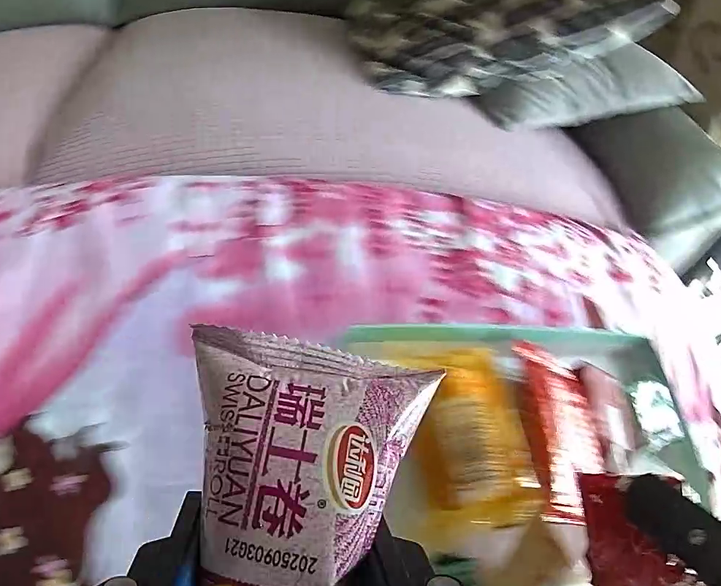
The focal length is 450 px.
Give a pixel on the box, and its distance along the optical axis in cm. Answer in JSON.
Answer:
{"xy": [483, 335], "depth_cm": 26.3}

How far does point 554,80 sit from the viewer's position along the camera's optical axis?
20.37 inches

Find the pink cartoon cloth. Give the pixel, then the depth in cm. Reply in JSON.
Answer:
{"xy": [1, 341], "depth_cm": 19.2}

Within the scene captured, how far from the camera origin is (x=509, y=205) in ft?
1.45

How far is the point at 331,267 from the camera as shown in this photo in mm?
298

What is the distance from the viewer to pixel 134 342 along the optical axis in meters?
0.22

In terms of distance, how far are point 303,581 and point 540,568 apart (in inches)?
5.35

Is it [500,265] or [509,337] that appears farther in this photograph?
[500,265]

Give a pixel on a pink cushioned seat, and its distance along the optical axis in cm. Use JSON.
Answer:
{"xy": [205, 100], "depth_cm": 40.2}

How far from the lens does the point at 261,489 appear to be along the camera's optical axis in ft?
0.27

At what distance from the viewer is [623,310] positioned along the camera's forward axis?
398 millimetres

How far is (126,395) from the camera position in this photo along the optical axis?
200 millimetres

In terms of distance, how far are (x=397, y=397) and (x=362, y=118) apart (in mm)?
398

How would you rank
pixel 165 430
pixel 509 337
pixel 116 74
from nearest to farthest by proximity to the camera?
pixel 165 430
pixel 509 337
pixel 116 74

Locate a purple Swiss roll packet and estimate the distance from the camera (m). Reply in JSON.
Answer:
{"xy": [293, 465], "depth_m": 0.084}

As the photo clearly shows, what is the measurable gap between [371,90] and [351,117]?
7.1 centimetres

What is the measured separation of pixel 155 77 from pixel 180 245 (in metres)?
0.28

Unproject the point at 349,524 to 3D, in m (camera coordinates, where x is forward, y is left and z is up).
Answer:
(0.081, 0.001, -0.046)

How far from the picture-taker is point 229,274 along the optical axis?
0.887 feet

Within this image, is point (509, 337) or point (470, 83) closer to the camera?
point (509, 337)

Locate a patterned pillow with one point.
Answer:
[490, 20]

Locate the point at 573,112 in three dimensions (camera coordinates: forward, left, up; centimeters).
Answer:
(55.2, -30.7, 26.7)
